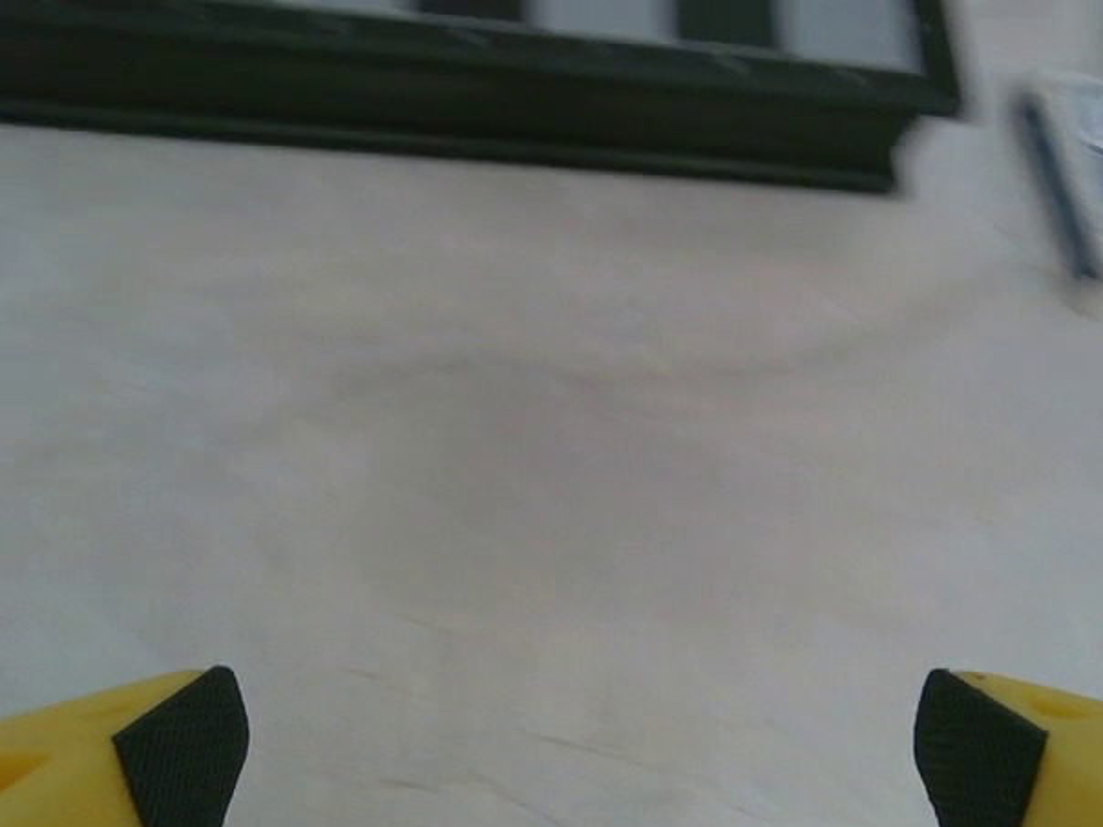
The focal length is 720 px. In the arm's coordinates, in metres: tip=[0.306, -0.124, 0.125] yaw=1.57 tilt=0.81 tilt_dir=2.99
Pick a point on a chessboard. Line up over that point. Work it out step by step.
Chessboard: pixel (459, 92)
Spot straight below the gripper: (515, 704)
Offset right in the picture ≈ -0.024 m
Offset up in the picture ≈ 0.176 m
Picture right, in the arm's axes = (cos(yaw), sin(yaw)) = (cos(1.57), sin(1.57)) = (0.001, 1.000)
Picture up, in the arm's axes = (-sin(yaw), cos(yaw)) = (-1.000, 0.001)
Move = offset right × picture right + offset up × picture up = -0.024 × (0.001, 1.000) + 0.176 × (-1.000, 0.001) = (-0.176, -0.024) m
New position = tip + move = (0.306, -0.124) + (-0.176, -0.024) = (0.130, -0.148) m
Distance to move = √((-0.176)² + (-0.024)²) = 0.178 m
Already lined up (within 0.02 m)? 0.178 ≥ 0.02, so no
